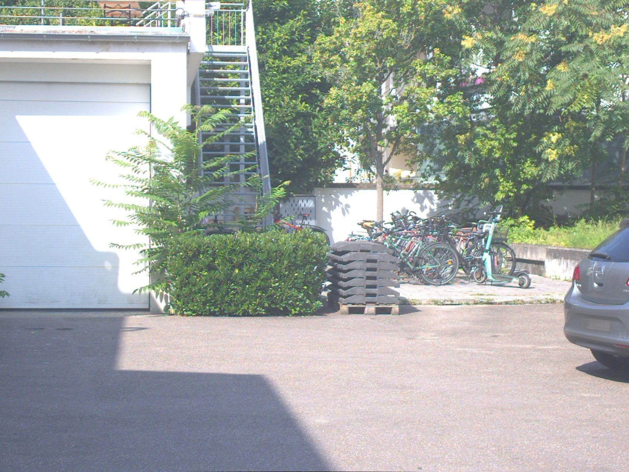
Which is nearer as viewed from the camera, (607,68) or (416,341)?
(416,341)

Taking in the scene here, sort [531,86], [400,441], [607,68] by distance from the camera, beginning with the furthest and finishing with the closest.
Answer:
1. [531,86]
2. [607,68]
3. [400,441]

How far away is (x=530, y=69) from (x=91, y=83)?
9.78 m

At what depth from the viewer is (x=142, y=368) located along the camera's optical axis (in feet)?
39.3

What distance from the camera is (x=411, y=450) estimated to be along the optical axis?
27.3 feet

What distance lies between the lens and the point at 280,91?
30.6m

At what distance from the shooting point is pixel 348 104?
1228 inches

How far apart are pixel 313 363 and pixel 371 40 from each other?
580 inches

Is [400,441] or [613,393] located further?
[613,393]

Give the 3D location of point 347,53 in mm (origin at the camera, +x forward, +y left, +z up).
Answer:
(25914, -630, 3490)

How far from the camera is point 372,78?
26.0m

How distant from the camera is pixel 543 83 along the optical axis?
26.2m

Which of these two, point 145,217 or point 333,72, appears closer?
point 145,217

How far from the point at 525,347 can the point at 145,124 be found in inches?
310

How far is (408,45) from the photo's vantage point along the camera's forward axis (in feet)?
92.3

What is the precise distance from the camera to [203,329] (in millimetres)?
15725

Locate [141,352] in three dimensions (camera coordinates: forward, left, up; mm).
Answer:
(13330, 1715, -1142)

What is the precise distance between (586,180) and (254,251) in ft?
41.2

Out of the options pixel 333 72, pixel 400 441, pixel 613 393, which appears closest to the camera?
pixel 400 441

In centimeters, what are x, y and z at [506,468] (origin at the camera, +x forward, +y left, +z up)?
(775, -110, -132)

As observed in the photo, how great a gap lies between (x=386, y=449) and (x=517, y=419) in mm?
1462

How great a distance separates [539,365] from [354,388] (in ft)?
8.92

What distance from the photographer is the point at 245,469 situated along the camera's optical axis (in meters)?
7.55
